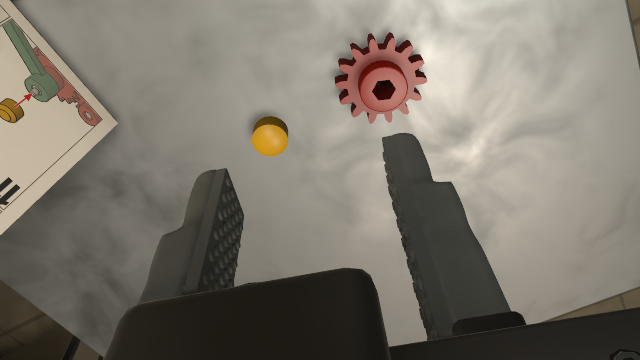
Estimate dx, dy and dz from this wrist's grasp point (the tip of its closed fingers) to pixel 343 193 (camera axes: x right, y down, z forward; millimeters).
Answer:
(22, 12, 241)

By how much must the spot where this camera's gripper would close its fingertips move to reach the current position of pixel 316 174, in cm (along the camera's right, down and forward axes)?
(0.1, -0.4, 23.0)

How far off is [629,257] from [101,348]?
0.511m

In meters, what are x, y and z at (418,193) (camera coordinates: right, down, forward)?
(0.024, 0.003, 0.123)

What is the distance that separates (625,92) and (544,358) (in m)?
0.359

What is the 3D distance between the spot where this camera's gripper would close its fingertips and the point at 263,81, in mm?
201

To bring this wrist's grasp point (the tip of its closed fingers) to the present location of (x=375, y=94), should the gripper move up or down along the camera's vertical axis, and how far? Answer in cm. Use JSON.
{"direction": "up", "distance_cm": 5.7}

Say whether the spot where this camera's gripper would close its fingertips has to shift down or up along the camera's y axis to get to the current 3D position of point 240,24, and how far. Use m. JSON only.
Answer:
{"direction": "up", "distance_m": 0.100}

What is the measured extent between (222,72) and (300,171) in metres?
0.097

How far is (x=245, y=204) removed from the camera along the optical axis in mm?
403

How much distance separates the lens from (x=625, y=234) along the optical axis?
0.434 meters

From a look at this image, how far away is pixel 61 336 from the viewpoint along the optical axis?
54.37 inches

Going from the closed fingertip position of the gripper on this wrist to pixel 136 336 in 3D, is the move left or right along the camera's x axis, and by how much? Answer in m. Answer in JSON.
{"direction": "left", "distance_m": 0.017}

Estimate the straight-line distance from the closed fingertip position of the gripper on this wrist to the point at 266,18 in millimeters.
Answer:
195

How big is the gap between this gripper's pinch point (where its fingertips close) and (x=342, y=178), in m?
0.234

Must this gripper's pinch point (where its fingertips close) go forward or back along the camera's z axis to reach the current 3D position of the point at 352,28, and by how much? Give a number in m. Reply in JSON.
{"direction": "forward", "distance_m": 0.167}

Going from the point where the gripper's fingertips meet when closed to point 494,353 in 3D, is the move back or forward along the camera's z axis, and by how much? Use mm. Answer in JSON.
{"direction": "back", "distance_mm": 90}

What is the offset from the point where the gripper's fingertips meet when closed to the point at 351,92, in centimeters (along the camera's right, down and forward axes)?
(2.5, -5.9, 17.9)

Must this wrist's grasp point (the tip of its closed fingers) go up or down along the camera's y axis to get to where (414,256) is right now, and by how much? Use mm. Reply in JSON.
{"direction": "down", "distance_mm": 17}

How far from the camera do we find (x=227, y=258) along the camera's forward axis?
13.6 centimetres
